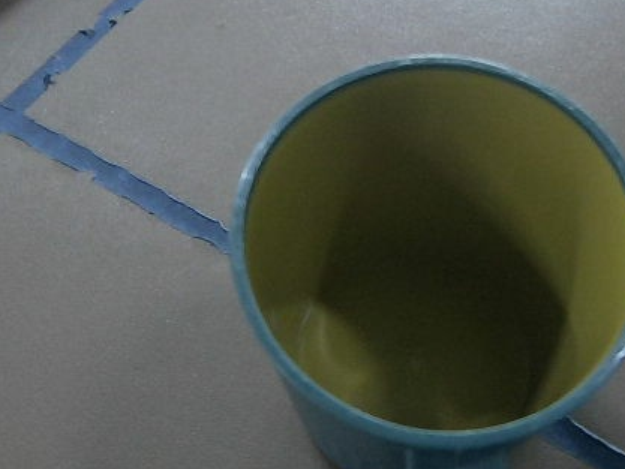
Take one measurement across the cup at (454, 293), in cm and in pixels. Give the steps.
Physical span ≈ 8.1 cm
Edges: (251, 159), (597, 388)
Apparent span = √((597 − 251)² + (388 − 159)²) = 415 px
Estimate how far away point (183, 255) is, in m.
0.233
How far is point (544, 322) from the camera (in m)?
0.197
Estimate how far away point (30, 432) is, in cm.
20.1
